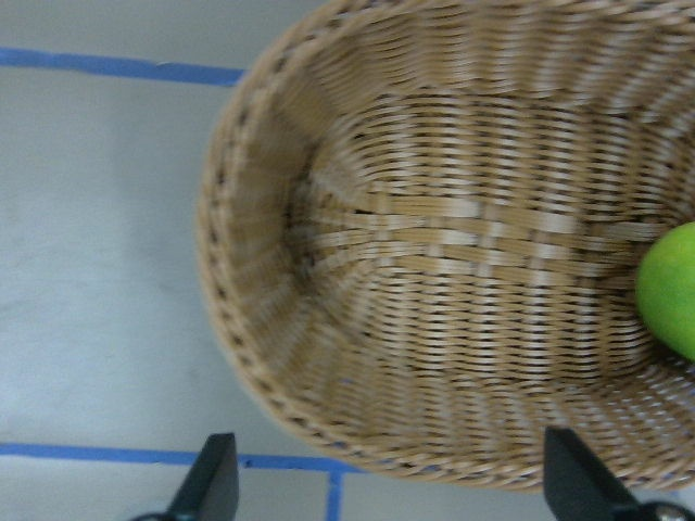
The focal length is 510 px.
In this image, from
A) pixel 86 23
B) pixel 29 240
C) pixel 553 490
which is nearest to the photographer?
pixel 553 490

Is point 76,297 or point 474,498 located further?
point 474,498

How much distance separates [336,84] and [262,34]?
0.058 meters

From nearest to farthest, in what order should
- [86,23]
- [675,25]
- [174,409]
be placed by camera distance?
[675,25], [86,23], [174,409]

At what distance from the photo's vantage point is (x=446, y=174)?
0.951ft

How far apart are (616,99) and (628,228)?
0.076 metres

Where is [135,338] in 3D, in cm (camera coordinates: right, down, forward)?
(-13.0, 4.7, 30.6)

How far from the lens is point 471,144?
0.287 metres

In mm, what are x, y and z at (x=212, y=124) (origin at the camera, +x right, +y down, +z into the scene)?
(-77, -76, 283)

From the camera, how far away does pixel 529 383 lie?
31.0 centimetres

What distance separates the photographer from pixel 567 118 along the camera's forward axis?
289mm

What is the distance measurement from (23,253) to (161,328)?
89mm

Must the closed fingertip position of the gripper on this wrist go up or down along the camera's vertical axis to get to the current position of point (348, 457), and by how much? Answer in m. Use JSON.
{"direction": "down", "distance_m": 0.041}

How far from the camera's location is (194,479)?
120 millimetres

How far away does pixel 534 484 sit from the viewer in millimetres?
259

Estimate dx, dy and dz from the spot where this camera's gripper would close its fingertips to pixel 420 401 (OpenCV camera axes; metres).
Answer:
(0.029, 0.023, 0.129)

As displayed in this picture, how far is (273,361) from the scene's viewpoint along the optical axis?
0.248 m

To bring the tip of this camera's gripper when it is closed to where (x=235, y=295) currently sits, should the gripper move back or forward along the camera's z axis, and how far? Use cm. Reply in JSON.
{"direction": "forward", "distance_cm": 7.6}

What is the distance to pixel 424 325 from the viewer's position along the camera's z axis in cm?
30.4

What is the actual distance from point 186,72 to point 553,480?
259mm

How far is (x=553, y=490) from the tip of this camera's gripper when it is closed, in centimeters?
4.9

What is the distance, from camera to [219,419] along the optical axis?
321mm

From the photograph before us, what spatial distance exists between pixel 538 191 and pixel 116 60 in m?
0.247

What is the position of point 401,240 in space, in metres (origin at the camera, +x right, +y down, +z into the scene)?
(0.030, -0.012, 0.296)

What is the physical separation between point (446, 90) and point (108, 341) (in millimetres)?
247

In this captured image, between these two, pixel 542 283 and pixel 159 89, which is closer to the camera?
pixel 159 89

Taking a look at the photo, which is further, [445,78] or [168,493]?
[168,493]
